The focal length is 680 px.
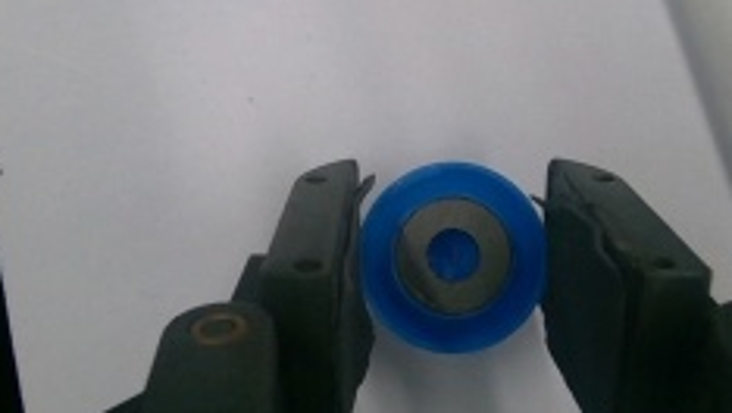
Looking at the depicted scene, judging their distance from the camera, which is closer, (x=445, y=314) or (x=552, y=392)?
(x=445, y=314)

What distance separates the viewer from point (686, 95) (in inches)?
4.69

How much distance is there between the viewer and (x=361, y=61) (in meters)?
0.122

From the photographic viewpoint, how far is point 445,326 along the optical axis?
0.090m

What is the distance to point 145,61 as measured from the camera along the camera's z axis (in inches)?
4.86

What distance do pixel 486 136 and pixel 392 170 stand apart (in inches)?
0.70

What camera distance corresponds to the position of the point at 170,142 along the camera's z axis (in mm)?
121

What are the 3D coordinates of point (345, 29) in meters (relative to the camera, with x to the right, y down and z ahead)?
(-0.004, -0.032, 0.123)

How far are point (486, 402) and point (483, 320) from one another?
0.030m

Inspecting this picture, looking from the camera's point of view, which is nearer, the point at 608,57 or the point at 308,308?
the point at 308,308

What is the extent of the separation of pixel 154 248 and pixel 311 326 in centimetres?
6.3

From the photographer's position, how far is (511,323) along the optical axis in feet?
0.296

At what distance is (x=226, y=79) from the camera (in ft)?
0.402

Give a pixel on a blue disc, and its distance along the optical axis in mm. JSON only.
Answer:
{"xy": [452, 258], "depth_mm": 91}

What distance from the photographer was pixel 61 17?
0.125m

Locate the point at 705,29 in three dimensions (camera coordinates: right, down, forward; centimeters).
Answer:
(6.2, -3.2, 12.1)

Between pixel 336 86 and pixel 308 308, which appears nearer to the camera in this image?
pixel 308 308

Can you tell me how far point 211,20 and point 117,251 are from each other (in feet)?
0.146
